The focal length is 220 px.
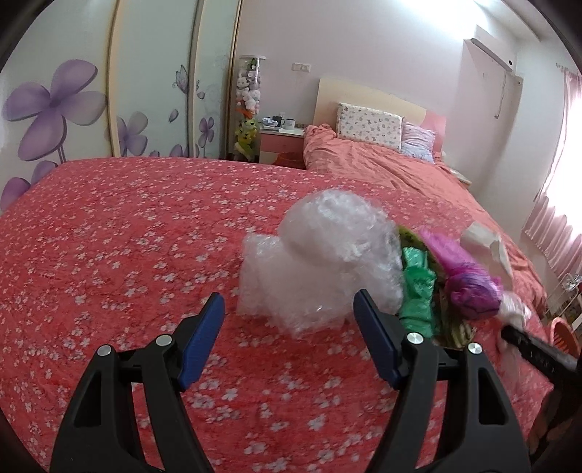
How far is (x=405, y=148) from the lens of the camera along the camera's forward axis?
6.186 feet

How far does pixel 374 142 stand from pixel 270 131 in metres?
0.97

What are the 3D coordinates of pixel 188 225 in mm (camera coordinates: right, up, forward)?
(-124, 15, 256)

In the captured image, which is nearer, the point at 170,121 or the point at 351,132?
the point at 170,121

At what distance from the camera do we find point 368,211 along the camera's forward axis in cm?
16.7

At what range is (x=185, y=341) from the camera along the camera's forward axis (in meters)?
0.07

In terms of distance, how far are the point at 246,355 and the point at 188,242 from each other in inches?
5.65

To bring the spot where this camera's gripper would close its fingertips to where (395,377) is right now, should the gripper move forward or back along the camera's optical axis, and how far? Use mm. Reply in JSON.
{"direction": "back", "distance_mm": 72}

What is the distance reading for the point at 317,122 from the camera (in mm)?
2003

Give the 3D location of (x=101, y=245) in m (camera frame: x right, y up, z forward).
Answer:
(-0.230, -0.009, 0.202)

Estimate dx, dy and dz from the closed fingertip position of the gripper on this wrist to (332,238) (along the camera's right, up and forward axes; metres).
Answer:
(0.029, 0.034, 0.021)

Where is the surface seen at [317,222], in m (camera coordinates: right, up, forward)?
(0.019, 0.011, 0.155)

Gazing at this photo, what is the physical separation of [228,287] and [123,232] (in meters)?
0.17

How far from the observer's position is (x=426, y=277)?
167 mm

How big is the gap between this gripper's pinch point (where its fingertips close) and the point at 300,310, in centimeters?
2.7

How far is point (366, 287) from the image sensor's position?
0.493 ft

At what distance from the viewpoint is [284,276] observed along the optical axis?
0.16 metres

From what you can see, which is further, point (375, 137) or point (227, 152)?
point (227, 152)

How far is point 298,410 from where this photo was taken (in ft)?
0.38

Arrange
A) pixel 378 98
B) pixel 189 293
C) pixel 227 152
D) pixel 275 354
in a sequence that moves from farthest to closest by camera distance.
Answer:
pixel 227 152
pixel 378 98
pixel 189 293
pixel 275 354

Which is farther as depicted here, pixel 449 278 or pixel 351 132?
pixel 351 132

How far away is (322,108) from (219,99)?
99.0 centimetres

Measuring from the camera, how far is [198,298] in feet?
0.59

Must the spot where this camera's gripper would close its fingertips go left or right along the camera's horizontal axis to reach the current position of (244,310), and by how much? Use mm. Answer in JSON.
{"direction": "left", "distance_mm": 36}

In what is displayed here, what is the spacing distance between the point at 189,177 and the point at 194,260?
208 millimetres

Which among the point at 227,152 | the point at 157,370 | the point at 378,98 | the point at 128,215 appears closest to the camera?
the point at 157,370

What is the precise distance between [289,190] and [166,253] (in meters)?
0.22
